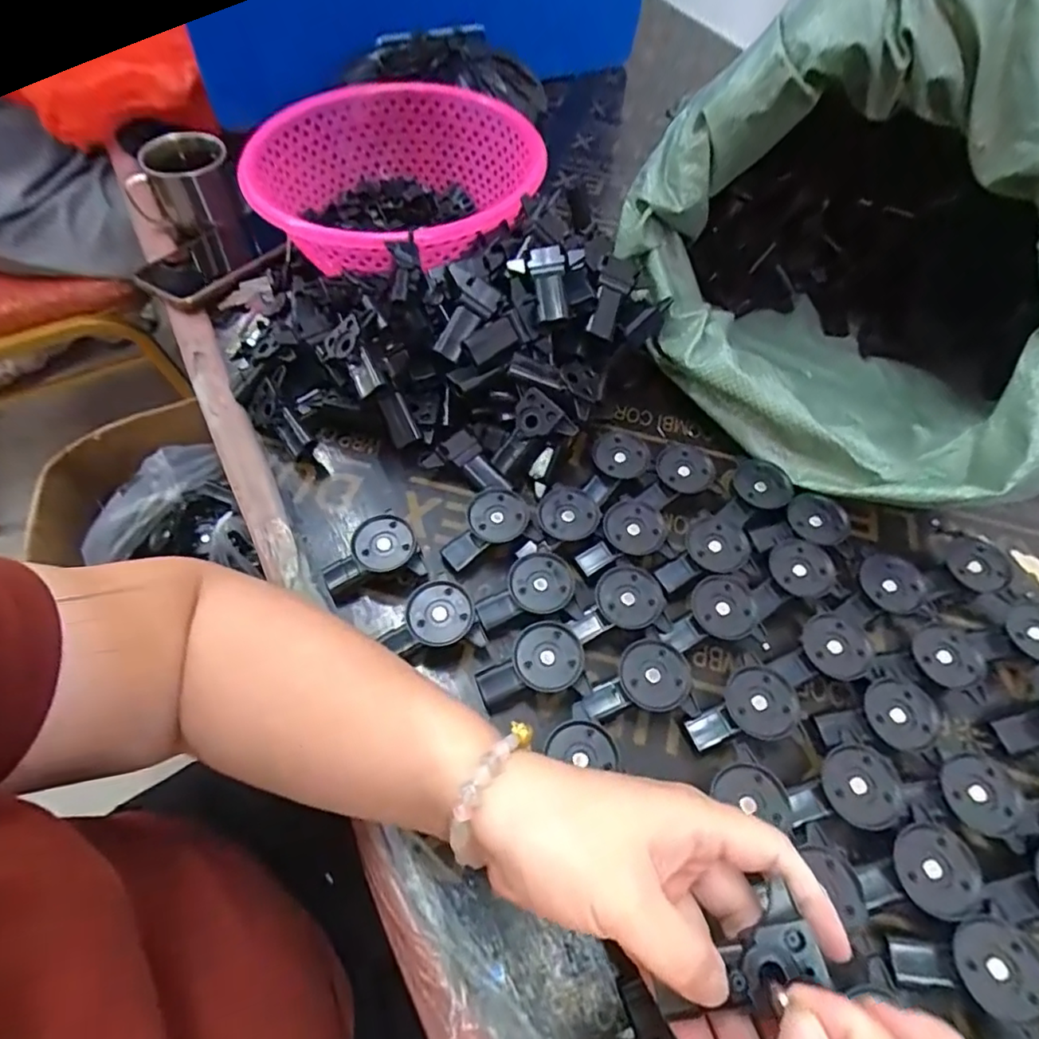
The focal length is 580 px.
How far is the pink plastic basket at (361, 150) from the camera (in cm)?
56.9
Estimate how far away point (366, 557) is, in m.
0.387
